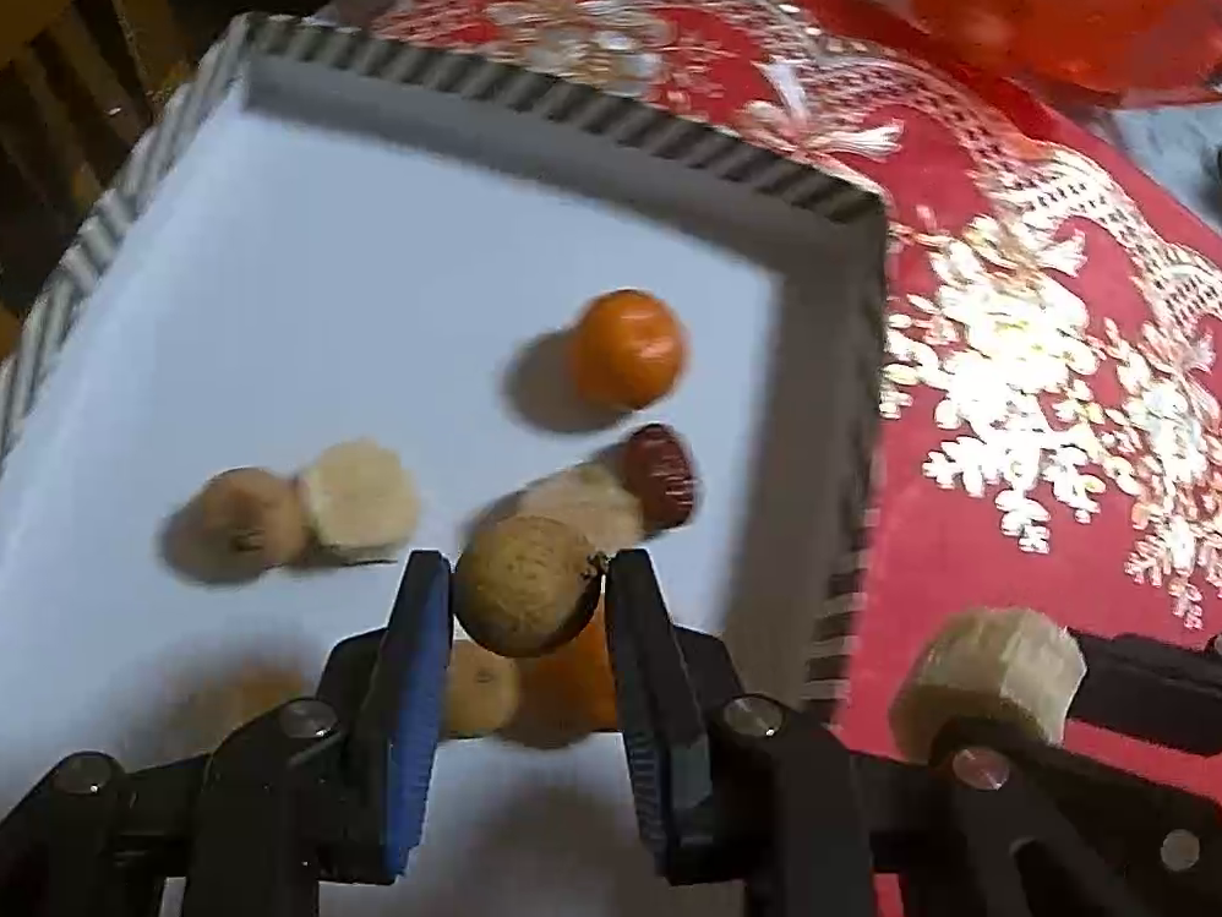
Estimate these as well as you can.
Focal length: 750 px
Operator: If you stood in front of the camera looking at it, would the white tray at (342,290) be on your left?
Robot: no
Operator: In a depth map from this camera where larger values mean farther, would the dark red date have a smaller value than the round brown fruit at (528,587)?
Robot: no
